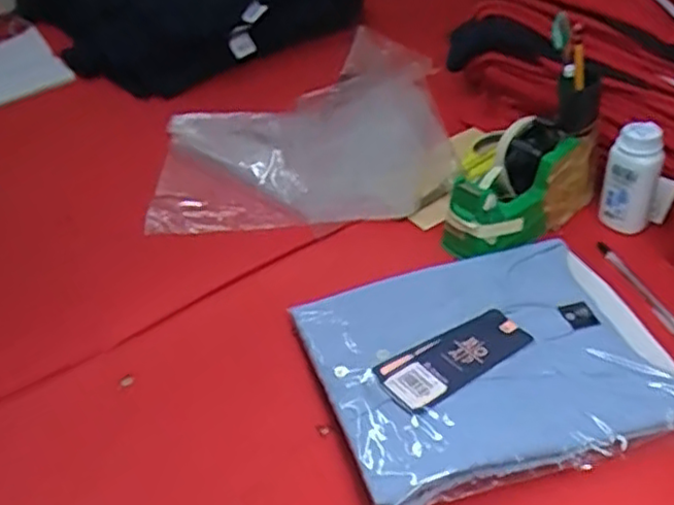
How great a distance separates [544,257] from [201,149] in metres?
0.407

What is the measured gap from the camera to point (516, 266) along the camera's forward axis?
614 millimetres

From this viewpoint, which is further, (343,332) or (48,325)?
(48,325)

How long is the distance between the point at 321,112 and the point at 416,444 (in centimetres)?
44.9

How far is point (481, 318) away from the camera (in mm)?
548

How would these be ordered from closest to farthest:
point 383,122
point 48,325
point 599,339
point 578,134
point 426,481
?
1. point 426,481
2. point 599,339
3. point 578,134
4. point 383,122
5. point 48,325

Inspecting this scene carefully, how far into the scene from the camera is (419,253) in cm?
67.0

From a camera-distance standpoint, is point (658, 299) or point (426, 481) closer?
point (426, 481)

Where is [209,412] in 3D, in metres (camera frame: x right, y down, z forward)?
(-0.103, 0.130, 0.570)

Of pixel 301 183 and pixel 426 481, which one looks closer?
pixel 426 481

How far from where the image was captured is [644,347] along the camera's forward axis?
53.6cm

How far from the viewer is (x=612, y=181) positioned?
63.3cm

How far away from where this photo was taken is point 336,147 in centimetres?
74.8

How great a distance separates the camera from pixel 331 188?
0.709 m

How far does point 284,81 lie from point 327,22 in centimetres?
11.2

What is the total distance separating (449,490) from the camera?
0.445m

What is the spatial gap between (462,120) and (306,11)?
34.5 cm

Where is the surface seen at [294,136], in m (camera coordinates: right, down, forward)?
(-0.047, -0.127, 0.768)

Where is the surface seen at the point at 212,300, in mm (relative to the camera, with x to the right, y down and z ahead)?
(-111, 43, 625)

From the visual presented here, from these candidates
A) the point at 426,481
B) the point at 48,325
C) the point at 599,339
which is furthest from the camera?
the point at 48,325

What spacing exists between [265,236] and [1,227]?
0.386 meters

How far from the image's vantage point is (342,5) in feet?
3.577

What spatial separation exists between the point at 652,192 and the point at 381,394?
328mm
